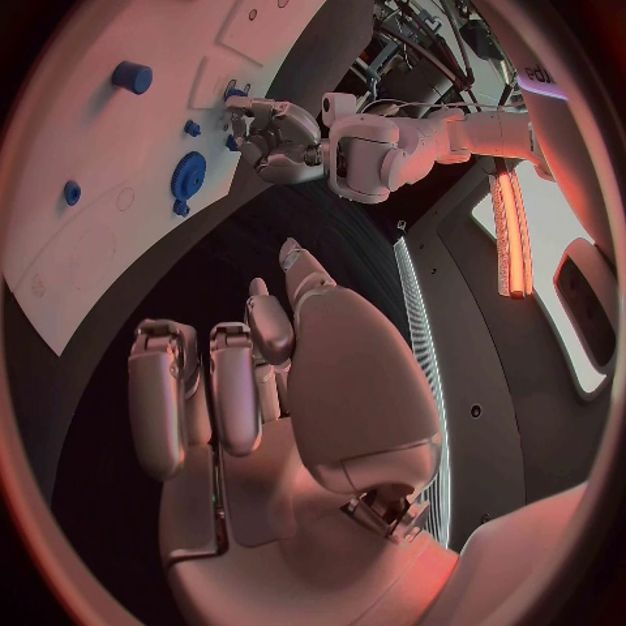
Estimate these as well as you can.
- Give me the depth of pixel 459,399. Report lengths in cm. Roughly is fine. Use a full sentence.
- Seen from the camera, pixel 459,399 lies at a depth of 104 centimetres.
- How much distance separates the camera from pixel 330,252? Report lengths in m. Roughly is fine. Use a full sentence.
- Pixel 330,252 lies at roughly 1.35 metres from the camera.
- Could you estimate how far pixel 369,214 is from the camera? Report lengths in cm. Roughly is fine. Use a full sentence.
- Pixel 369,214 sits 279 centimetres from the camera.
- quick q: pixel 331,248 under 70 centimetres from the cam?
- no
